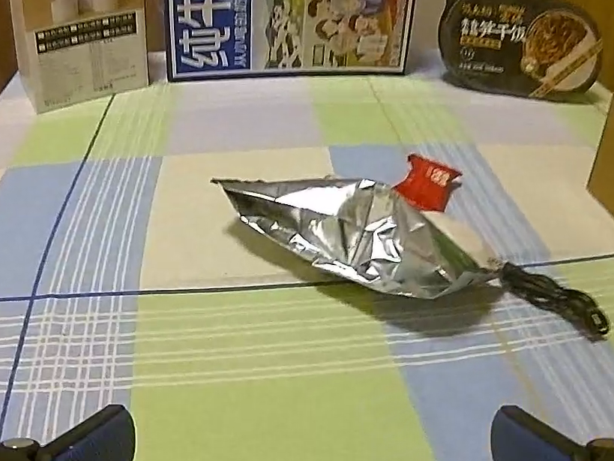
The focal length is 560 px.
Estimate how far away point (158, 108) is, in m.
0.530
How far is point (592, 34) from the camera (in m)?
0.571
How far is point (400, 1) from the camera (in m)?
0.566
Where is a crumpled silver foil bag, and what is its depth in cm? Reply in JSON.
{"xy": [363, 233], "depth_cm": 33.3}
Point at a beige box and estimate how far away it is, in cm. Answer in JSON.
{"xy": [78, 16], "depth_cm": 47.7}
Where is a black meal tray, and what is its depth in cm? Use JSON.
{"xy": [524, 42], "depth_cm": 57.9}
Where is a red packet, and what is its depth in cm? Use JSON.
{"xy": [426, 181], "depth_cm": 41.3}
